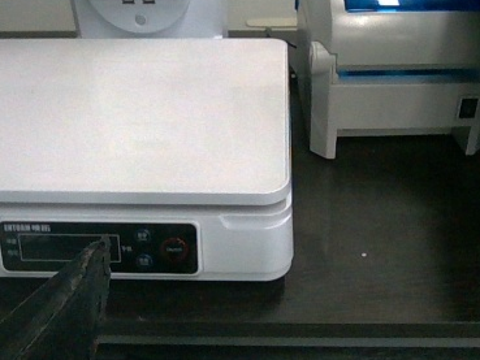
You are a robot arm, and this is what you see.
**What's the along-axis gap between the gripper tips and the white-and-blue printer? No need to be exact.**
375 millimetres

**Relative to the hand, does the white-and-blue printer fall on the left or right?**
right

